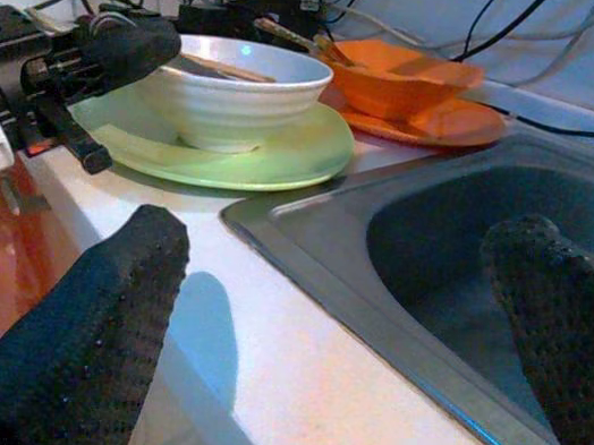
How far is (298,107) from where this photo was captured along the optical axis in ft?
1.00

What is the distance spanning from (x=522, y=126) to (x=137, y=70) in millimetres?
466

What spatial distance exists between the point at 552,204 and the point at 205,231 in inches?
14.41

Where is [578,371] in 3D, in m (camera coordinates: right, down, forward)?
(0.045, 0.024, 0.072)

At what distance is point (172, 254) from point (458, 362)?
0.15m

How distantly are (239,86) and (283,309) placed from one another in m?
0.14

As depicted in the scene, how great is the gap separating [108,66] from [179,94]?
60 mm

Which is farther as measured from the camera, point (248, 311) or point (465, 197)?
point (465, 197)

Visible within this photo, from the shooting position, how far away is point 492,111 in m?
0.50

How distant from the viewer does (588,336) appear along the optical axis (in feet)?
0.23

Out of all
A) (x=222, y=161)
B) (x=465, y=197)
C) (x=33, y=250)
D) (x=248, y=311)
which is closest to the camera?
(x=248, y=311)

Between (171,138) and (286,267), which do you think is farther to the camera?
(171,138)

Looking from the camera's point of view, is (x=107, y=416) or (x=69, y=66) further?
(x=69, y=66)

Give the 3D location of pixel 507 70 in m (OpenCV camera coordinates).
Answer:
(0.267, -0.193, 0.560)

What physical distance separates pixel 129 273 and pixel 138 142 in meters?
0.28

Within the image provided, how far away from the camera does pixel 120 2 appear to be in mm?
713

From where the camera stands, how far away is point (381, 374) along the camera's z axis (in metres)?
0.18

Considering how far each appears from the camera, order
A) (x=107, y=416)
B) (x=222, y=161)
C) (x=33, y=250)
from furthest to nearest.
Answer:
(x=33, y=250) > (x=222, y=161) > (x=107, y=416)

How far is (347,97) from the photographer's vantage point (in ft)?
1.54

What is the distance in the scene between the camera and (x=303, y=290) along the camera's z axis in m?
0.22

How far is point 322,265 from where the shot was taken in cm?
24.5

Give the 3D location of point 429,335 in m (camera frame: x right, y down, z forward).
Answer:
(0.060, 0.051, 0.208)

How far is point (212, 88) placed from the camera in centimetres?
27.1
